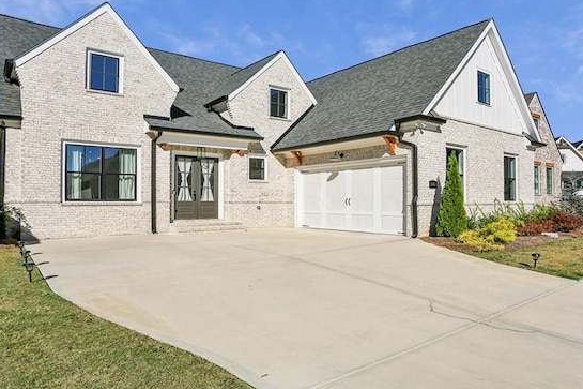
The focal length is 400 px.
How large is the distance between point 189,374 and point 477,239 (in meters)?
9.91

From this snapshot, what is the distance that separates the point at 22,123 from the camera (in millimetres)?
12235

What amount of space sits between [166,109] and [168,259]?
7.56 m

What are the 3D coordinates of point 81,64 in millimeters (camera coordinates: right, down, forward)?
(-6892, -4261, 13150)

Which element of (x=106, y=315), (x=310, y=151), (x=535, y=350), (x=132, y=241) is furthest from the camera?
(x=310, y=151)

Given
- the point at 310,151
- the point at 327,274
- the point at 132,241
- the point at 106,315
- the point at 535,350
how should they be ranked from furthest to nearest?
1. the point at 310,151
2. the point at 132,241
3. the point at 327,274
4. the point at 106,315
5. the point at 535,350

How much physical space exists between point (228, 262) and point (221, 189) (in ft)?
26.5

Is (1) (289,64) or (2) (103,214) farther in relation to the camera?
(1) (289,64)

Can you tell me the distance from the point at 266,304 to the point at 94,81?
1117cm

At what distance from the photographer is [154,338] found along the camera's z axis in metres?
4.52

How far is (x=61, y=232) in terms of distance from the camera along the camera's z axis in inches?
506

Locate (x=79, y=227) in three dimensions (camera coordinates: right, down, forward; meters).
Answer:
(-6.85, 1.07, 13.13)

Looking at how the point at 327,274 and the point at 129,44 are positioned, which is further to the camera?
the point at 129,44

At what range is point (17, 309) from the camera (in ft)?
17.7

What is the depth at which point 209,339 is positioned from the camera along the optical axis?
4.59 meters

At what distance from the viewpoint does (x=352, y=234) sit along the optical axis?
14.7 meters

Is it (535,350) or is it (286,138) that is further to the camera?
(286,138)

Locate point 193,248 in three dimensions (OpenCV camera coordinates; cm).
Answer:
(-262, 142, 1076)

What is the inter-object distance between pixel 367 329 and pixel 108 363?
9.48ft

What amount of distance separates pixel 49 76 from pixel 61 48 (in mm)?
994

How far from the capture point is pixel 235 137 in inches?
625

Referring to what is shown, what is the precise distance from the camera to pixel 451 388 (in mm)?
3498

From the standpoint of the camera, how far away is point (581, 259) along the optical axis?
32.2 ft
